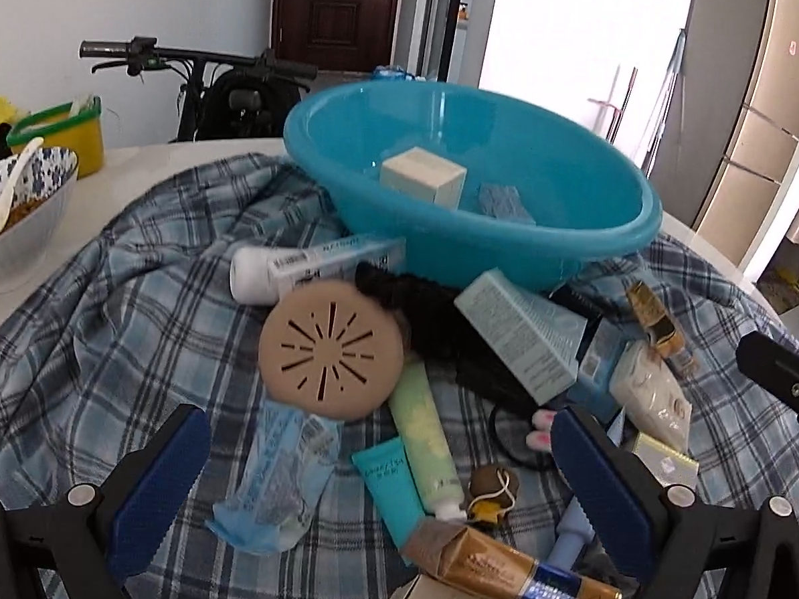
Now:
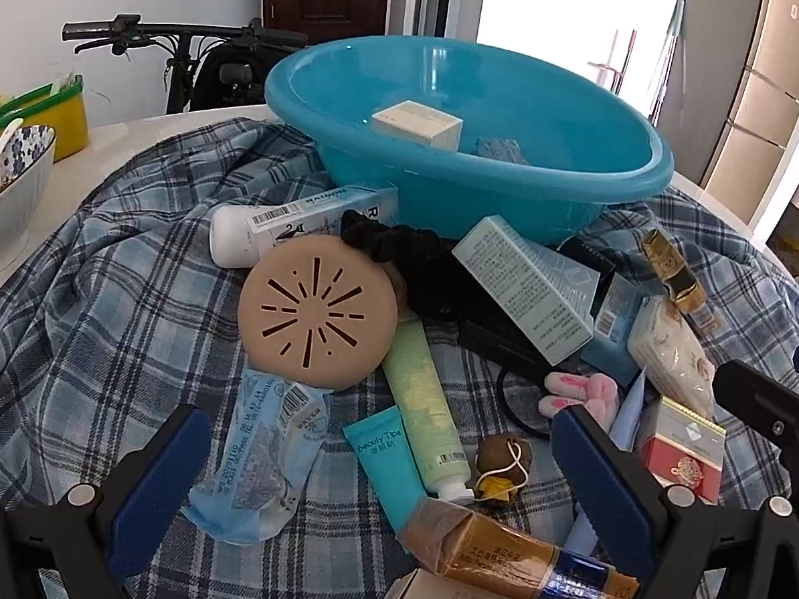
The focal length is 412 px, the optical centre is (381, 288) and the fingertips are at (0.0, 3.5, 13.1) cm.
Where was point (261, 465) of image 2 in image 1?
[282, 486]
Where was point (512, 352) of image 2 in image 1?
[504, 391]
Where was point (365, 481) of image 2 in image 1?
[370, 502]
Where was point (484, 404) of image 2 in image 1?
[477, 437]
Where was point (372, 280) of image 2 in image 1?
[382, 324]
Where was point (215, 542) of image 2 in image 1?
[235, 552]
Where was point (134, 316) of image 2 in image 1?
[160, 345]
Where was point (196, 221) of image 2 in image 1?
[217, 259]
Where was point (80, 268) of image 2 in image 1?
[108, 297]
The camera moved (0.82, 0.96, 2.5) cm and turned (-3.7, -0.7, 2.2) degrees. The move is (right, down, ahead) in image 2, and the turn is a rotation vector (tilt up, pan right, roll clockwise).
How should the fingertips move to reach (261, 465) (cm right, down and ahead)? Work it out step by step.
In image 1: (282, 486)
Lens distortion: noticeable, but triangulation still works here
Corrected for the turn = (282, 486) rotated by (3.7, 0.7, -2.2) degrees = (297, 457)
Parallax in x = 297 − 261 = 36 px
Pixels from centre = 297 − 381 = -84 px
Depth = (focal length × move right − pixels from centre × move ahead) ÷ parallax = (412 × 0.82 − (-84) × 2.5) ÷ 36 = (337.84 − (-210)) ÷ 36 = 547.84 ÷ 36 = 15.2 cm
Right of the camera ≈ -4.9 cm
Down from the camera ≈ 7.2 cm
From the fingertips = (right, down, depth) − fingertips = (-4.9, 7.2, 15.2) − (0.0, 3.5, 13.1) = (-4.9, 3.7, 2.1) cm
Would closing now pinch that exact spot? no
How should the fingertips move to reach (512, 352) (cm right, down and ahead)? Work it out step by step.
In image 1: (504, 391)
Lens distortion: small
Corrected for the turn = (504, 391) rotated by (3.7, 0.7, -2.2) degrees = (511, 359)
Parallax in y = 359 − 352 = 7 px, too small to triangulate
Depth by eye ≈ 21.2 cm
Right of the camera ≈ 7.1 cm
Down from the camera ≈ 3.5 cm
From the fingertips = (right, down, depth) − fingertips = (7.1, 3.5, 21.2) − (0.0, 3.5, 13.1) = (7.1, 0.0, 8.1) cm
Would closing now pinch that exact spot? no
